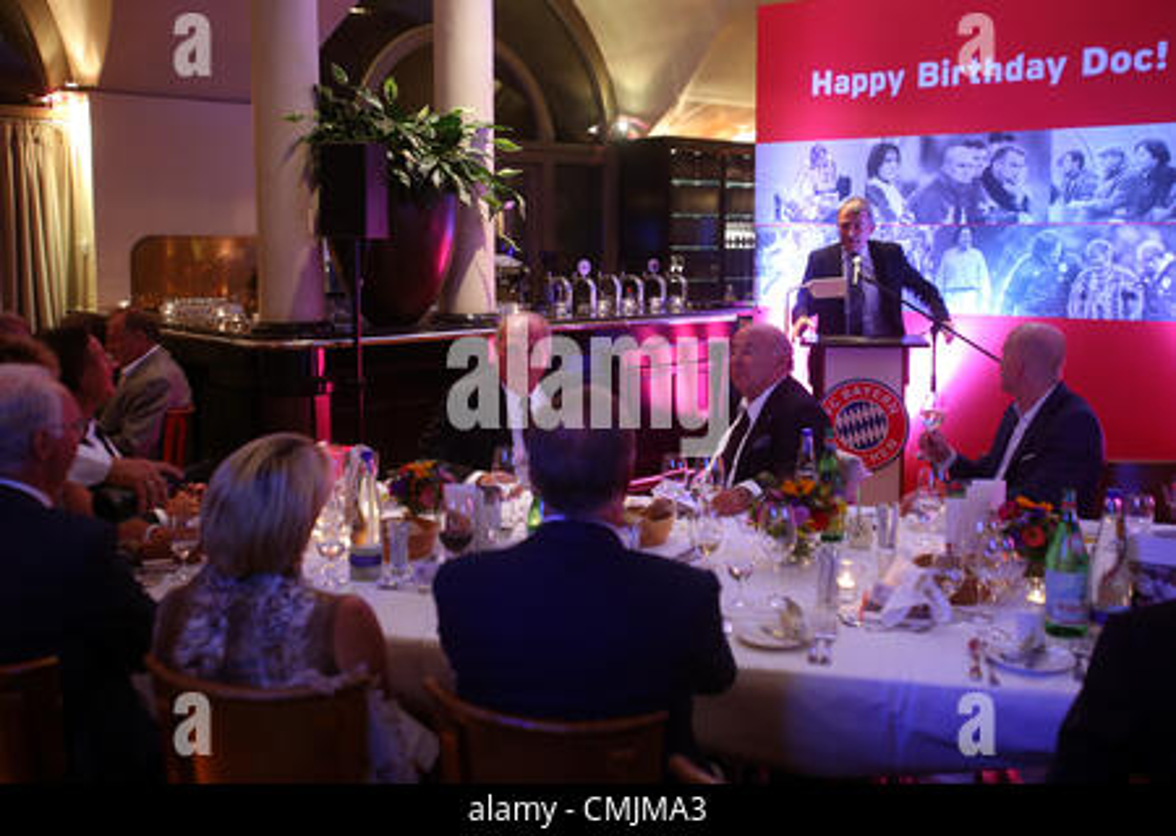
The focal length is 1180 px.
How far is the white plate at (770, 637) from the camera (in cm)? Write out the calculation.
Endpoints: (732, 631), (806, 646)
Real span ~ 16.0 cm
Apparent span = sqrt((806 - 732)**2 + (646 - 631)**2) = 76 px
Depth = focal length * real span / apparent span = 1180 * 16.0 / 76 = 248.4 cm
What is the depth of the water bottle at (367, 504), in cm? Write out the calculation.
Endpoints: (361, 444), (367, 579)
Real span ~ 36.8 cm
Apparent span = sqrt((367 - 361)**2 + (579 - 444)**2) = 135 px
Depth = focal length * real span / apparent span = 1180 * 36.8 / 135 = 321.7 cm
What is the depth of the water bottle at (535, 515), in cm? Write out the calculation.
Endpoints: (535, 495), (531, 531)
Real span ~ 10.0 cm
Apparent span = sqrt((535 - 531)**2 + (531 - 495)**2) = 36 px
Depth = focal length * real span / apparent span = 1180 * 10.0 / 36 = 327.8 cm
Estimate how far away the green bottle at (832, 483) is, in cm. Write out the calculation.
Endpoints: (829, 424), (832, 541)
Real span ~ 31.2 cm
Apparent span = sqrt((832 - 829)**2 + (541 - 424)**2) = 117 px
Depth = focal length * real span / apparent span = 1180 * 31.2 / 117 = 314.7 cm
